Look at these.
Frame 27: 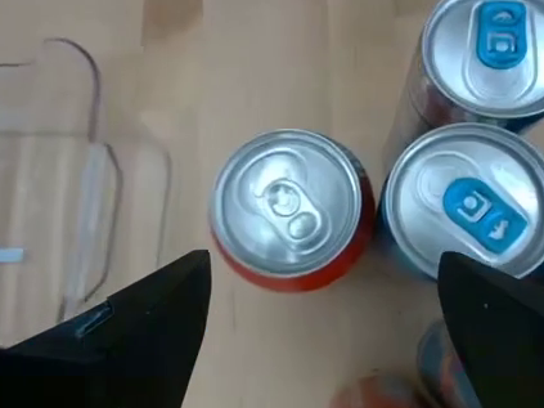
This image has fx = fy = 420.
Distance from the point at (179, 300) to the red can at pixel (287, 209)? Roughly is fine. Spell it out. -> seven centimetres
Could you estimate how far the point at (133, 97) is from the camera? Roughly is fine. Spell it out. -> thirty centimetres
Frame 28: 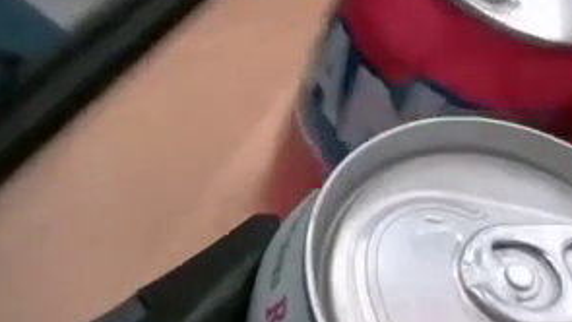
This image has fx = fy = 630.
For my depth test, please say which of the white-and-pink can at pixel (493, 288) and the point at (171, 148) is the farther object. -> the point at (171, 148)
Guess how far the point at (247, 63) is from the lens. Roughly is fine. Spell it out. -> twenty-seven centimetres
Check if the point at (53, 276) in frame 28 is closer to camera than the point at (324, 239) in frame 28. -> no
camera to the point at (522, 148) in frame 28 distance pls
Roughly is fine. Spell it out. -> nine centimetres
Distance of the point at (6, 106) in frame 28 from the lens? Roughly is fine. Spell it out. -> twenty-three centimetres
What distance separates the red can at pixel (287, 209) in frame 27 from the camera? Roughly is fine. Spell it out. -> fifteen centimetres
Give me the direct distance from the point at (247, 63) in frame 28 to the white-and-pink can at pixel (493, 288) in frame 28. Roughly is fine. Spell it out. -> twenty-one centimetres
